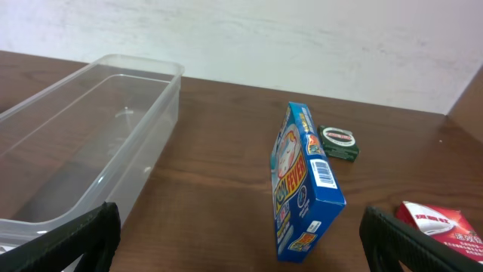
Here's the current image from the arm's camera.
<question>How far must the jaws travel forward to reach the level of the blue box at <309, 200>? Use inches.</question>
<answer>4</answer>
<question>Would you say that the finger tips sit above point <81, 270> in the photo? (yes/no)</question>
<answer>Yes.</answer>
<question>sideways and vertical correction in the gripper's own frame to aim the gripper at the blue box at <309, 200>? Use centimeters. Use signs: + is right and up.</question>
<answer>[6, -7]</answer>
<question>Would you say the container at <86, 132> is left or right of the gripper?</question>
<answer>left</answer>
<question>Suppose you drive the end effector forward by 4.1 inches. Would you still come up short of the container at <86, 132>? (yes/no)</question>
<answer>Yes.</answer>
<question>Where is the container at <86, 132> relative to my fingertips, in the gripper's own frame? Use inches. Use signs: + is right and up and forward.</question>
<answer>[-9, -3, 10]</answer>
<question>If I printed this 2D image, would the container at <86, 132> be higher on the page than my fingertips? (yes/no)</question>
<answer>Yes.</answer>
